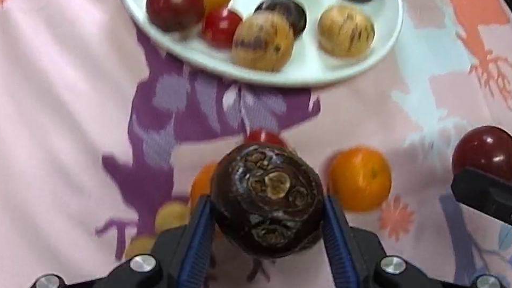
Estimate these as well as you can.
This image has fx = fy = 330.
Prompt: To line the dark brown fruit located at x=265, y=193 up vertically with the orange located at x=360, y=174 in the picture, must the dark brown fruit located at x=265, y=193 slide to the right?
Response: yes

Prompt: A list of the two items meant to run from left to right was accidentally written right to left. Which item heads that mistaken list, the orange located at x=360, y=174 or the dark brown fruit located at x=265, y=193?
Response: the orange

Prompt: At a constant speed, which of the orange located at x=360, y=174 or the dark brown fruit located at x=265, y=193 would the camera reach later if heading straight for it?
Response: the orange

